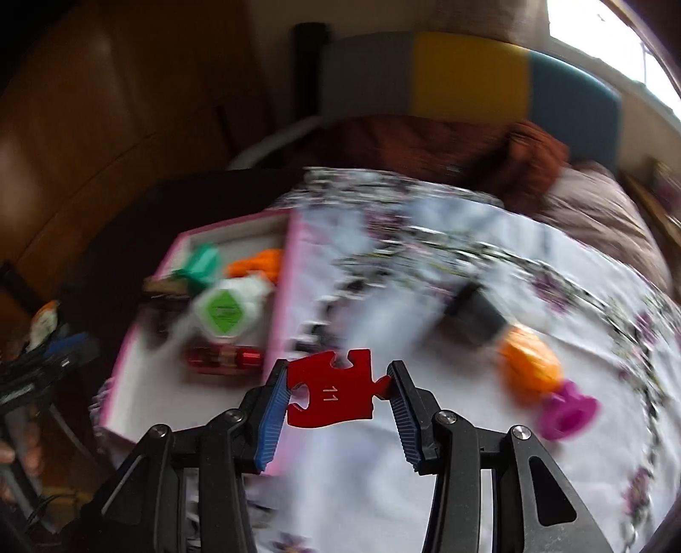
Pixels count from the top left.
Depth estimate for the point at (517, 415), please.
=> 0.167 m, roughly.
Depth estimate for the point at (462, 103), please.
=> 0.588 m, roughly.
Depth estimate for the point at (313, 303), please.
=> 0.268 m, roughly.
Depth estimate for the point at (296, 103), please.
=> 0.916 m, roughly.
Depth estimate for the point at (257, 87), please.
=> 1.033 m, roughly.
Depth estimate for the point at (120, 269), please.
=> 0.381 m, roughly.
